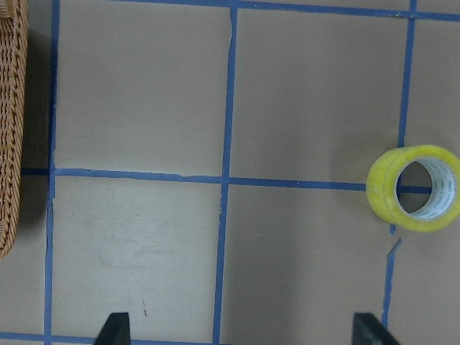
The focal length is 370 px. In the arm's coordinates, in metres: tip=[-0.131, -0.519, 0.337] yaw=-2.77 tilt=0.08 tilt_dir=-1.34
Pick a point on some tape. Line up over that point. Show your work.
Tape: at (439, 212)
Spot straight below the gripper: (218, 223)
Gap right in the image ≈ 0.287 m
Gap up in the image ≈ 0.014 m
Image right, in the arm's axes = (cos(yaw), sin(yaw)) = (cos(-2.77), sin(-2.77)) = (-0.932, -0.363)
Image up, in the arm's axes = (-sin(yaw), cos(yaw)) = (0.363, -0.932)
Move = gap right × image right + gap up × image up = 0.287 × (-0.932, -0.363) + 0.014 × (0.363, -0.932) = (-0.262, -0.117) m
Goal = tip + move = (-0.131, -0.519) + (-0.262, -0.117) = (-0.393, -0.636) m
Distance to move = √((-0.262)² + (-0.117)²) = 0.287 m
Lined up already (within 0.02 m)? 0.287 ≥ 0.02, so no
